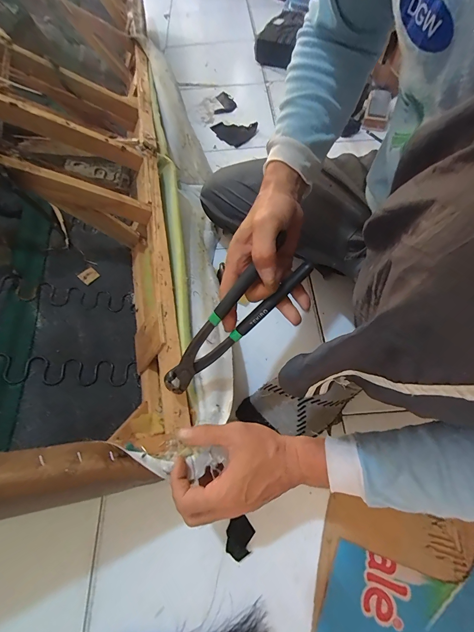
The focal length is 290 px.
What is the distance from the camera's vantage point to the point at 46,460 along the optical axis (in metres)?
0.280

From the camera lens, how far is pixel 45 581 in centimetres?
40.6

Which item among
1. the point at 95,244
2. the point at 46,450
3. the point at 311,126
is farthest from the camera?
the point at 95,244

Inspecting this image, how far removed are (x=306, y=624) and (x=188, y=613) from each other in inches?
6.10

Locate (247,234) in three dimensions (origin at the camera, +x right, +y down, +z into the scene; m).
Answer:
(0.011, -0.091, 0.321)

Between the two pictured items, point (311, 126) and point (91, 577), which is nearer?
point (311, 126)

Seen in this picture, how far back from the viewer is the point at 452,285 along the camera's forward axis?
0.117m

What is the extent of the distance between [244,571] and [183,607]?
90mm

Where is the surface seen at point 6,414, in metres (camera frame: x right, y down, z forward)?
(-0.306, 0.131, 0.385)

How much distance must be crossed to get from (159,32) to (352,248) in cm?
157.9

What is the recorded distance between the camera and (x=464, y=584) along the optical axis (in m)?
0.389

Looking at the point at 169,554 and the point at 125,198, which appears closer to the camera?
the point at 169,554

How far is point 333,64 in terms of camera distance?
33.2 centimetres

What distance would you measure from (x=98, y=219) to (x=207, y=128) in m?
0.607

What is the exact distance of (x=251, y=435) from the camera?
12.94 inches

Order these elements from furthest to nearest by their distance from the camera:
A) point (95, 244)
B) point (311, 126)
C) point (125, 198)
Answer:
point (95, 244)
point (125, 198)
point (311, 126)

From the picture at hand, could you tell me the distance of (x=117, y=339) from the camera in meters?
0.511

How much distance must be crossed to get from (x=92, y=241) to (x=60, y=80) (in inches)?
15.00

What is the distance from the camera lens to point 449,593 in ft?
1.266

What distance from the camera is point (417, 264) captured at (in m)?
0.131

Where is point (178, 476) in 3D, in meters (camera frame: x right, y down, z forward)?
(-0.063, 0.174, 0.314)

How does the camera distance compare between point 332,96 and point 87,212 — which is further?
point 87,212

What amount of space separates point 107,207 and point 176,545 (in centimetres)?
55.1
